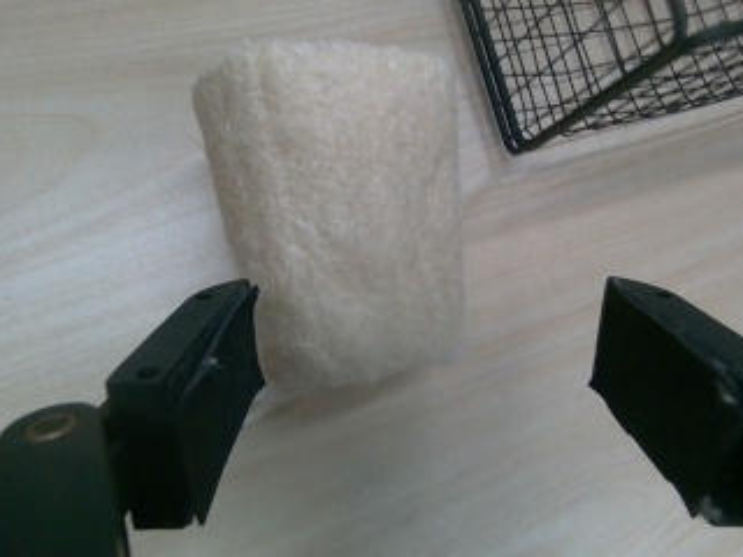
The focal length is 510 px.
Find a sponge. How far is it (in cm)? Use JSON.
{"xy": [328, 119], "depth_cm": 10.3}
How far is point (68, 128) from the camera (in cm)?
15.1
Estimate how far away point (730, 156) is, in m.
0.211
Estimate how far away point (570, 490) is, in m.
0.179
